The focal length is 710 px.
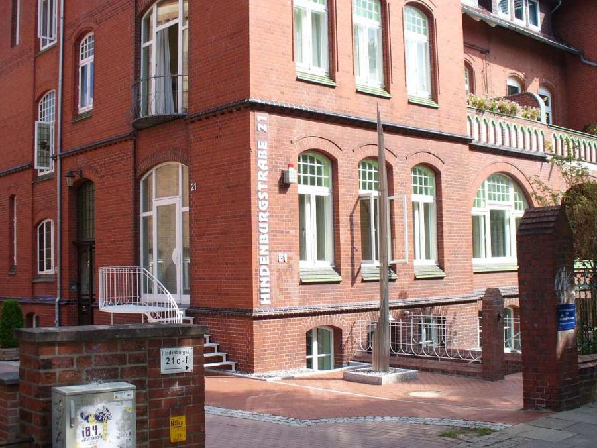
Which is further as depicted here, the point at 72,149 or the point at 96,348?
the point at 72,149

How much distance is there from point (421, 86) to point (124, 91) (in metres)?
7.44

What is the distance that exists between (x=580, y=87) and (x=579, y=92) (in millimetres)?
203

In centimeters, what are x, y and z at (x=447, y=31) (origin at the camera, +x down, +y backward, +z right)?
(-501, -1836, 388)

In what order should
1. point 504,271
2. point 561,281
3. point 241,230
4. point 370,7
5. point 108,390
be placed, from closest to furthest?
point 108,390
point 561,281
point 241,230
point 370,7
point 504,271

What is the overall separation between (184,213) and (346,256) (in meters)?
3.71

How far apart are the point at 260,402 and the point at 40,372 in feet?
19.0

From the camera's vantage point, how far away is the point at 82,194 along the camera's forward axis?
19750 mm

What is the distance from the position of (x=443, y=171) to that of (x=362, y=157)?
9.61 ft

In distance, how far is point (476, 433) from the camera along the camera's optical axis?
7938mm

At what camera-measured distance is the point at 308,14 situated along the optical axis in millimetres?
15337

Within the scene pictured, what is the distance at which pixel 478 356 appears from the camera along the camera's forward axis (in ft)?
43.2

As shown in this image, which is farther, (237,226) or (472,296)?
(472,296)

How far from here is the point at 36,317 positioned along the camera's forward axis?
20909 millimetres

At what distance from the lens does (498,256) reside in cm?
2052

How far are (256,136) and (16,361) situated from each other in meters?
9.13

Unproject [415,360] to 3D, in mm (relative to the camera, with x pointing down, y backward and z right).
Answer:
(2639, -13672, 2262)

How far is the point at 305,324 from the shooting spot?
558 inches

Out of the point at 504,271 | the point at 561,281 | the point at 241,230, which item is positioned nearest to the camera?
the point at 561,281

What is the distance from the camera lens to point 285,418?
9.22 meters

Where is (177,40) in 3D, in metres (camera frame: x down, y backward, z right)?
(-4.21, -16.20, -2.77)

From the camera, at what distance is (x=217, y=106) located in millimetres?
14325

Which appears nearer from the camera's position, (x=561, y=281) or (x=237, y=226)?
(x=561, y=281)
